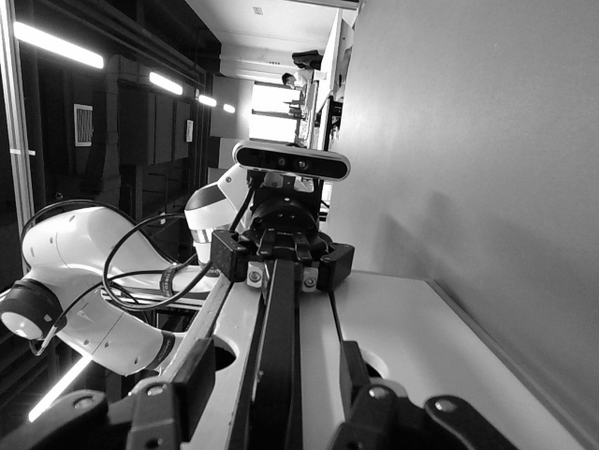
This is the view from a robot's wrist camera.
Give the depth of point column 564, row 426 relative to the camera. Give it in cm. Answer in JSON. {"value_cm": 17.7}
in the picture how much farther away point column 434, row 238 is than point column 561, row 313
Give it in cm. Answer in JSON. {"value_cm": 18.6}
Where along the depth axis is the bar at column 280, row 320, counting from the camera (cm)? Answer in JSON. {"value_cm": 16.8}
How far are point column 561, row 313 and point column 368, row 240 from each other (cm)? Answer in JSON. {"value_cm": 49.9}
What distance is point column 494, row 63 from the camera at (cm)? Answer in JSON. {"value_cm": 30.3}
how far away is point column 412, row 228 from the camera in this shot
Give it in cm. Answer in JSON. {"value_cm": 45.8}
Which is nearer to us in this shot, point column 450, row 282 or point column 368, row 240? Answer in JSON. {"value": "point column 450, row 282"}
